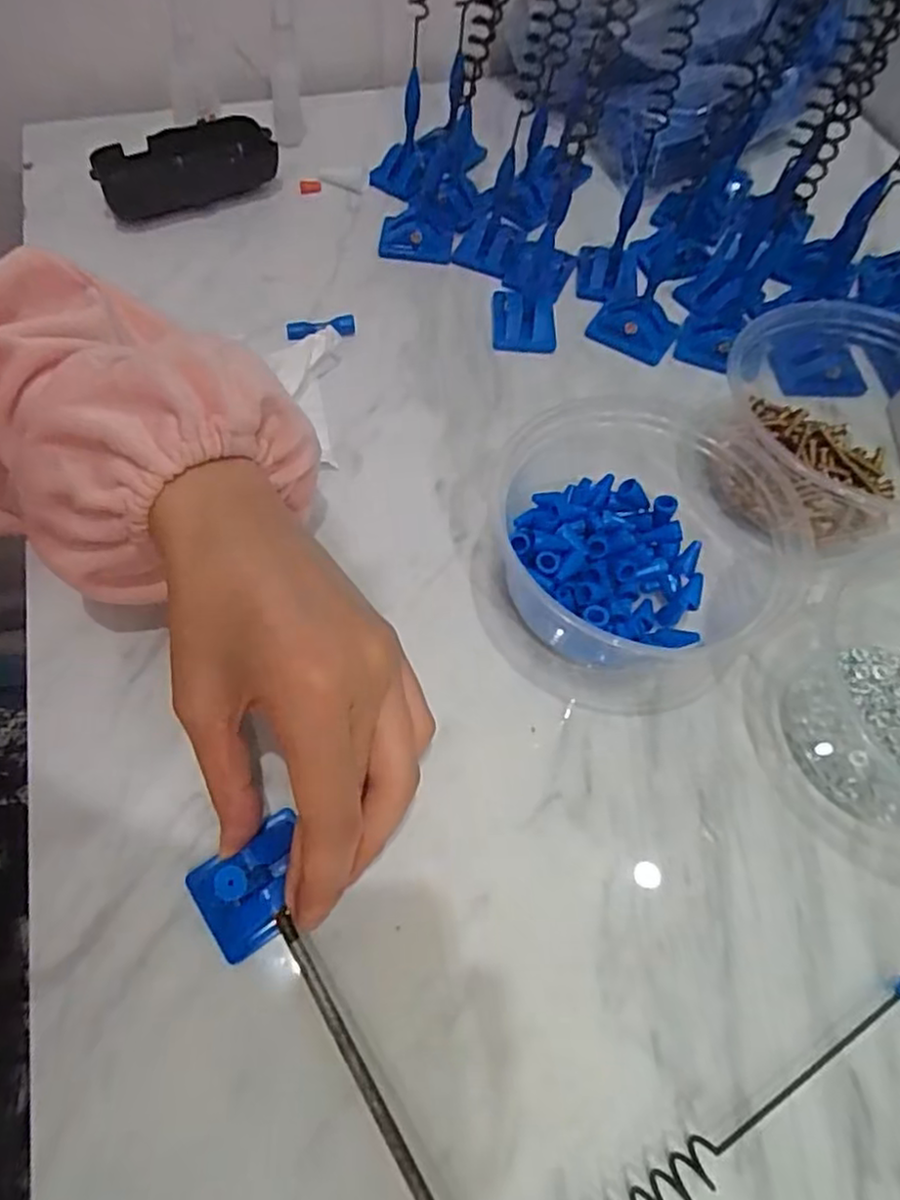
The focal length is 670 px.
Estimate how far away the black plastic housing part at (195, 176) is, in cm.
42.1
